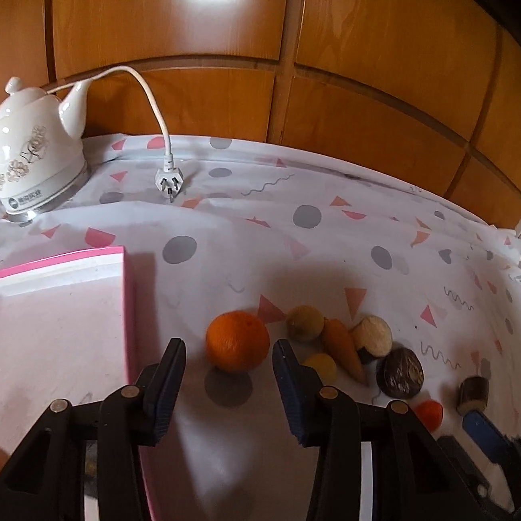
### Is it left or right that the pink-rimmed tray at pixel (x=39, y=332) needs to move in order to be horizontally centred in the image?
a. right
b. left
a

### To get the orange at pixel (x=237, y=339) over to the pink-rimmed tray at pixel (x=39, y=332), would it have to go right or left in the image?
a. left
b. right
a

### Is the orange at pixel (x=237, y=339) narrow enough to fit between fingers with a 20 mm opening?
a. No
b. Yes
a

